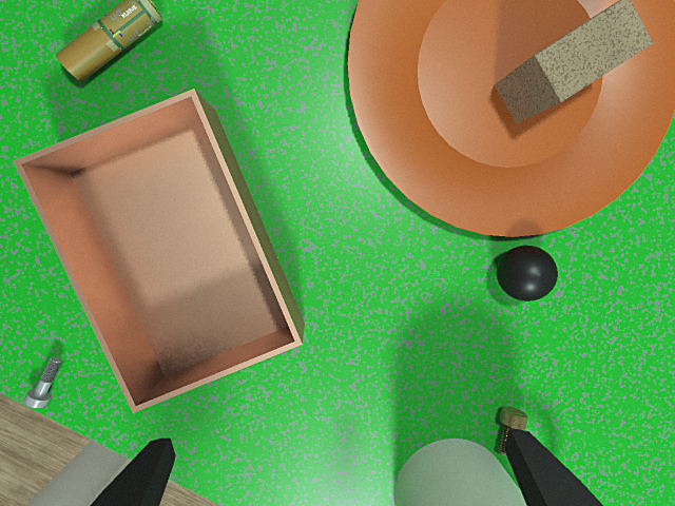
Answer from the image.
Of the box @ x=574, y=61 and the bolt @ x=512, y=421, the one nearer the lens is the box.
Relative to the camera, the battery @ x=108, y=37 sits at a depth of 274 mm.
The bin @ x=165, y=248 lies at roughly 304 mm from the camera.
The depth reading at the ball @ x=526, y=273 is 282 mm.
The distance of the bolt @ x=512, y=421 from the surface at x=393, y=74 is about 265 mm.
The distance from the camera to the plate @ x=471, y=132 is 306 mm.
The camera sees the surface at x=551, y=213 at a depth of 304 mm.
